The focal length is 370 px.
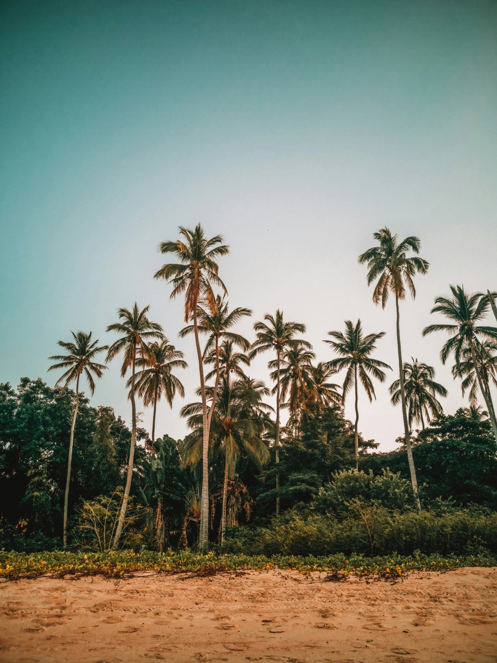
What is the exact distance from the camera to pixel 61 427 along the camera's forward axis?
92.6 feet

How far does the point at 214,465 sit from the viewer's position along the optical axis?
23.2 m

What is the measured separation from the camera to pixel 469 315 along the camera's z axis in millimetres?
22922

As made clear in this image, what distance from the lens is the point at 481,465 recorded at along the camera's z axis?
20531 mm

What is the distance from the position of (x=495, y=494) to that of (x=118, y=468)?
954 inches

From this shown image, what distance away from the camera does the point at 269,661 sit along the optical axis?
370 cm

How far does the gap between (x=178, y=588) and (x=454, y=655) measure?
4974 mm

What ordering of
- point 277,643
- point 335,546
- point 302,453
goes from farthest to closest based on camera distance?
point 302,453 > point 335,546 > point 277,643

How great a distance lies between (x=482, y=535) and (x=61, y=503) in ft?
87.7

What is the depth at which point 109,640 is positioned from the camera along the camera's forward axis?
4.34 meters

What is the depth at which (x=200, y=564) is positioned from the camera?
30.6 feet

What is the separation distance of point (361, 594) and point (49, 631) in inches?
186

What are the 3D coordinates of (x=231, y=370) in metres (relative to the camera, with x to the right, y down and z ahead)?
(-1.06, 2.39, 22.80)

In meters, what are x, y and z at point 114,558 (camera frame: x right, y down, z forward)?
(-3.60, 6.07, 9.86)

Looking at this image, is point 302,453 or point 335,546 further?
point 302,453

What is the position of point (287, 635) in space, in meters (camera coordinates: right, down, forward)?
(0.47, 3.67, 4.45)

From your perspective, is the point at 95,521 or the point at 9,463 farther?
the point at 9,463

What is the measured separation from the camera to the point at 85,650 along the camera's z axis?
4.00 meters

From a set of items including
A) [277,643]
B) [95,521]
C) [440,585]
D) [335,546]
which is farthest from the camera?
[95,521]

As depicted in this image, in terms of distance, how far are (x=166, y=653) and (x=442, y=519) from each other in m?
9.11

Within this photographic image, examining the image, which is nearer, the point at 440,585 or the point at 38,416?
the point at 440,585

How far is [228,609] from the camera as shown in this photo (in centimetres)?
556

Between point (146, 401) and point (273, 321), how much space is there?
1047 centimetres
